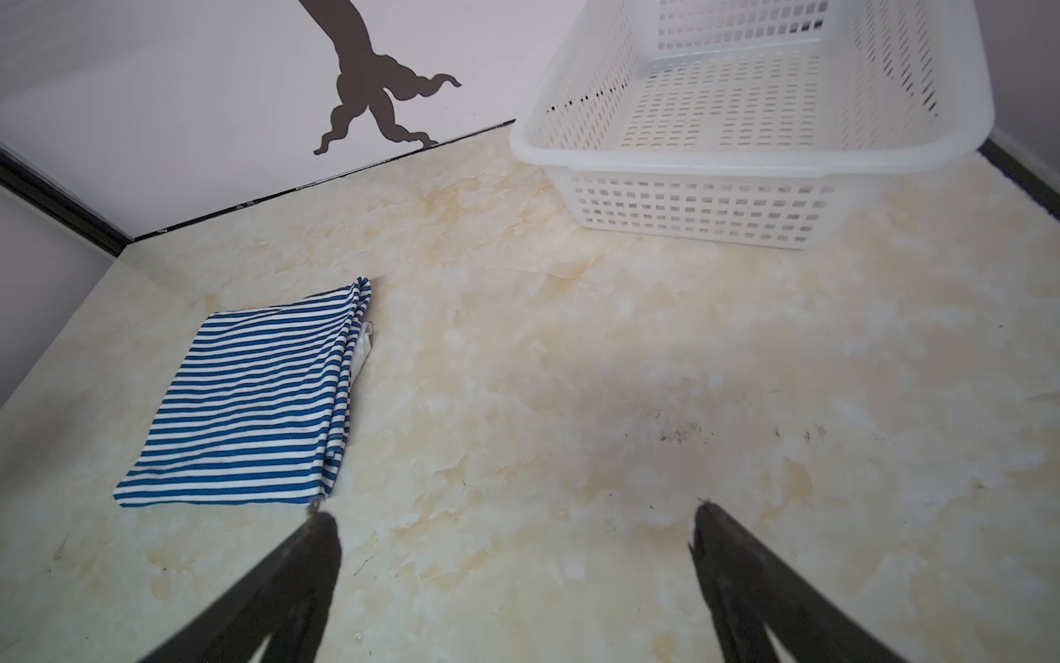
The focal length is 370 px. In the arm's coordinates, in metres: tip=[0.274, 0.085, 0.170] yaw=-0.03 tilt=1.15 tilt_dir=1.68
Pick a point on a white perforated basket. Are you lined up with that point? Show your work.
White perforated basket: at (746, 126)
Going straight down, the gripper lands at: (597, 580)
Offset right in the image ≈ 0.197 m
Offset up in the image ≈ 0.342 m
Image right, in the arm's axes = (cos(yaw), sin(yaw)) = (cos(-0.03), sin(-0.03)) = (1.000, -0.030)
Image up, in the arm's axes = (-sin(yaw), cos(yaw)) = (0.030, 1.000)
Move = offset right * image right + offset up * image up = 0.197 * (1.000, -0.030) + 0.342 * (0.030, 1.000) = (0.207, 0.336) m
Goal = tip + move = (0.274, 0.085) + (0.207, 0.336) = (0.481, 0.421) m
Distance to move = sqrt(0.207^2 + 0.336^2) = 0.395 m
Lined up (within 0.02 m)? 0.395 >= 0.02, so no
